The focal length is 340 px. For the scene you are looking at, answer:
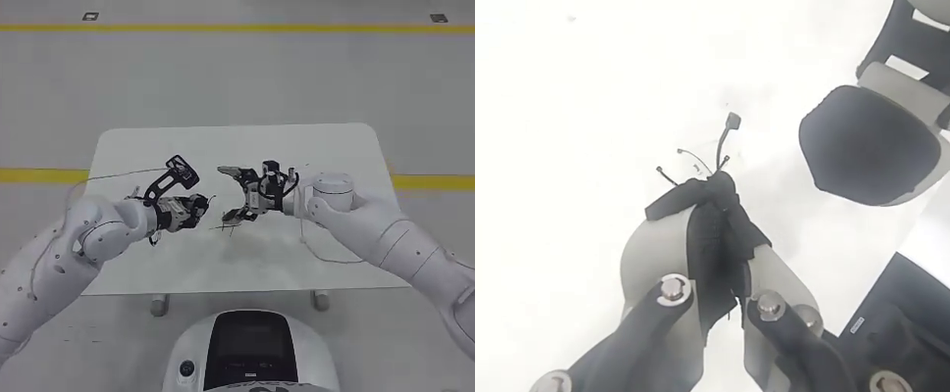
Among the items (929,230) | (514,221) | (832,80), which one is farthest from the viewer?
(929,230)

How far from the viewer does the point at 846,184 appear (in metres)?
0.137

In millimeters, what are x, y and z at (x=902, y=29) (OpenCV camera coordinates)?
(70, -60, 127)

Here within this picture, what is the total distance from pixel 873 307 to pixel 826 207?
0.485m

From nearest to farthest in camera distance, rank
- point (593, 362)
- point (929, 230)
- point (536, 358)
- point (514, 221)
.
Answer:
point (593, 362) < point (536, 358) < point (514, 221) < point (929, 230)

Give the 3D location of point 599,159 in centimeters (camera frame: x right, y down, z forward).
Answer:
(-11.0, -3.4, 34.6)

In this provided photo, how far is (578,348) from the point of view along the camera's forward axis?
1.002ft

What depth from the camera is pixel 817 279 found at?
326 mm

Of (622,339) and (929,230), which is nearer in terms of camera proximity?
(622,339)

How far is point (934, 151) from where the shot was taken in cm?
11.6

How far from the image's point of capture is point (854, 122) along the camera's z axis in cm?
13.6

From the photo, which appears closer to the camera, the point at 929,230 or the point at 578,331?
the point at 578,331

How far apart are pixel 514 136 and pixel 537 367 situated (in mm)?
218

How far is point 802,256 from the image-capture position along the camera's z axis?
0.331 meters

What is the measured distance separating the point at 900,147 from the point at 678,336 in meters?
0.101

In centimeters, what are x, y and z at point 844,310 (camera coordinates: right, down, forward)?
(12.9, 11.3, 32.1)

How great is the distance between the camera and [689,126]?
357mm

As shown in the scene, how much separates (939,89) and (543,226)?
325 millimetres

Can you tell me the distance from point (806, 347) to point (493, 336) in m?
0.328

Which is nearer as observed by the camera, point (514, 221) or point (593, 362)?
point (593, 362)

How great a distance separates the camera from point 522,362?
0.301 metres

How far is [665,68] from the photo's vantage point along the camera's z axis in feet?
1.215

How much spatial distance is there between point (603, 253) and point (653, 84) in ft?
0.593
